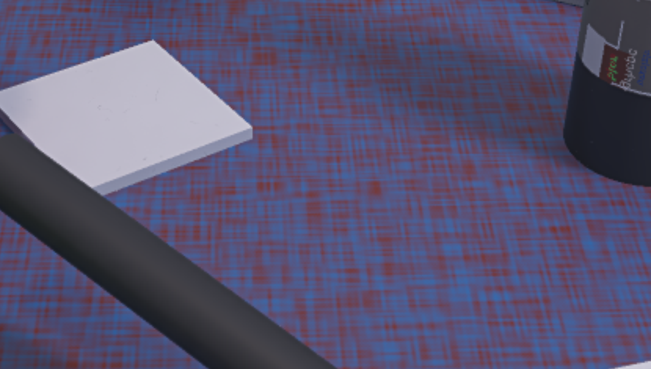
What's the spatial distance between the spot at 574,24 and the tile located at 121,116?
208 mm
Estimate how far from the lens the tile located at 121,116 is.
575 mm
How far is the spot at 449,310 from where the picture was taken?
500 mm
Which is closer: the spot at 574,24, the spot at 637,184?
the spot at 637,184
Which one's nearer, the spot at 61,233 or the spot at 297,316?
the spot at 61,233
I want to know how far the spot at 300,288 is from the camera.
506 mm
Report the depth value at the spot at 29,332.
485 mm
